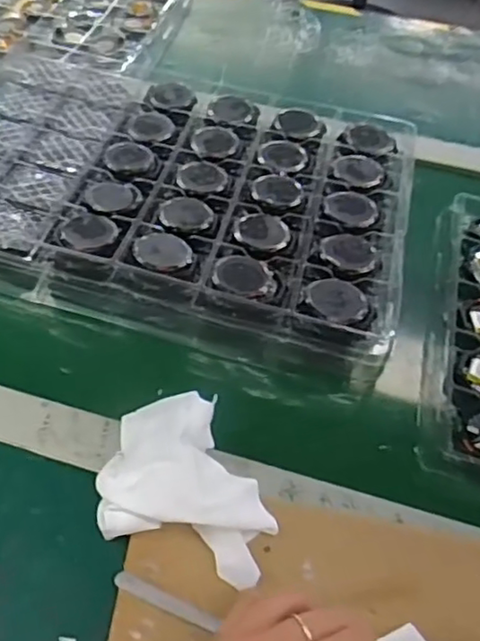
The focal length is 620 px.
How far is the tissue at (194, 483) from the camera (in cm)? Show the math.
Endpoints: (106, 463), (279, 530)
True span ≈ 11.3 cm
Span in the image = √((279 − 106)² + (530 − 463)²) = 186 px
Distance = focal length × true span / span in the image = 620 × 11.3 / 186 = 37.7 cm
